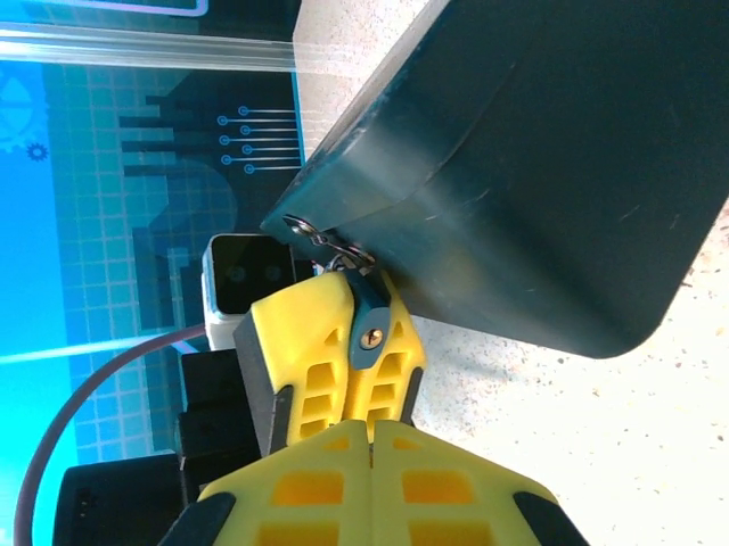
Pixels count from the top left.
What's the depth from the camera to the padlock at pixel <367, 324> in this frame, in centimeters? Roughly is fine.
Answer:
14
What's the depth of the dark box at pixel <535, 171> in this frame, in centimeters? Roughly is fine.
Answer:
8
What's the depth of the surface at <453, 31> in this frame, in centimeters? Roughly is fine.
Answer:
8
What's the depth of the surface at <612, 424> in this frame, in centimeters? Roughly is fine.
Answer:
20
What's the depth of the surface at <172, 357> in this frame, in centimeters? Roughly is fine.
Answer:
76
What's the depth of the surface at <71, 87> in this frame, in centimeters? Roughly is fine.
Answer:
74
